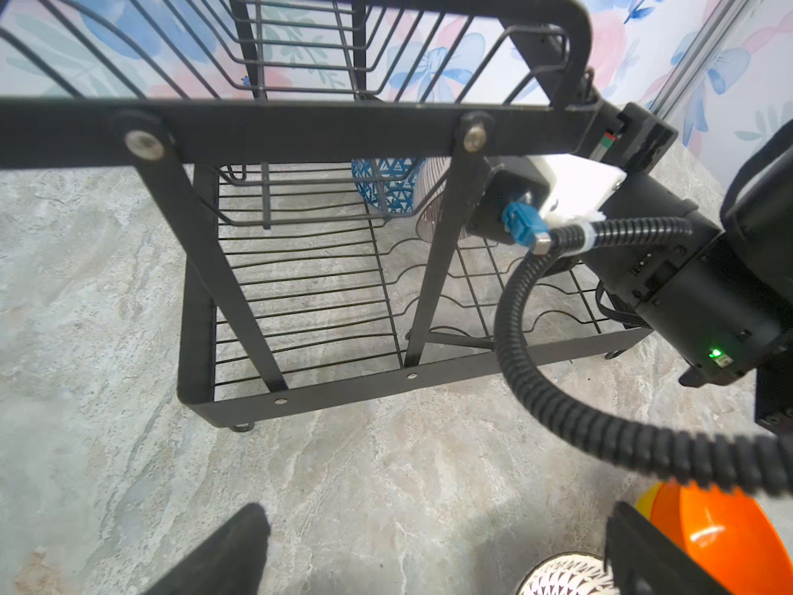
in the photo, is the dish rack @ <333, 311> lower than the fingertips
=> no
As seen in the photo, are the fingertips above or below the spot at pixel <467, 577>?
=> above
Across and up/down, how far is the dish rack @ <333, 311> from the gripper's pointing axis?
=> left 100 millimetres; down 61 millimetres
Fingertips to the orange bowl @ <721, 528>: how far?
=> around 310 millimetres
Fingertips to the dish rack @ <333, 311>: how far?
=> around 281 millimetres
